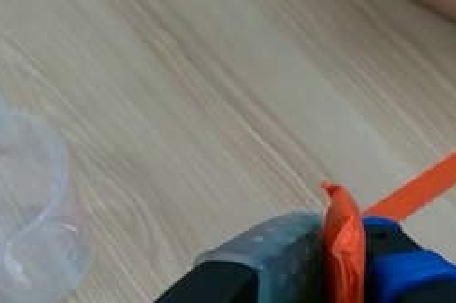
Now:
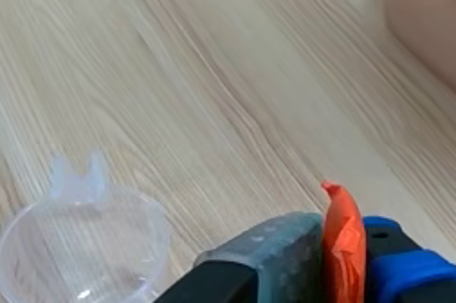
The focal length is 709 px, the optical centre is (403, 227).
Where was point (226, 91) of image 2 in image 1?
[137, 6]
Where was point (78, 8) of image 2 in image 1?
out of view
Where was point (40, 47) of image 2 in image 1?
out of view
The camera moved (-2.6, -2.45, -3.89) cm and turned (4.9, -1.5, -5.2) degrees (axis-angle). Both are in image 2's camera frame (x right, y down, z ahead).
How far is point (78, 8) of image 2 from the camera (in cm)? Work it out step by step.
Match in image 1: out of view, so can't triangulate
Estimated depth: about 63.0 cm
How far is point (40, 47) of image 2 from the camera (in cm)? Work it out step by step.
Match in image 1: out of view, so can't triangulate
Estimated depth: about 59.8 cm
